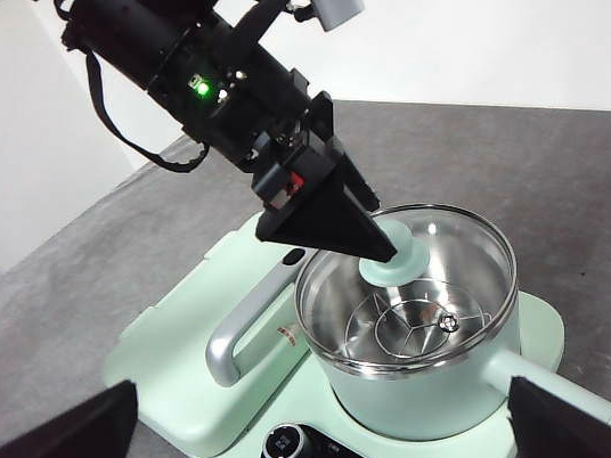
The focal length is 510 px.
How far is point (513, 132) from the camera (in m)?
0.70
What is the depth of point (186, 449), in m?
0.41
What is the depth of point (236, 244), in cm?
54.9
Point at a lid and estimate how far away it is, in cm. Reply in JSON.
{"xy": [371, 327], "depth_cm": 37.7}
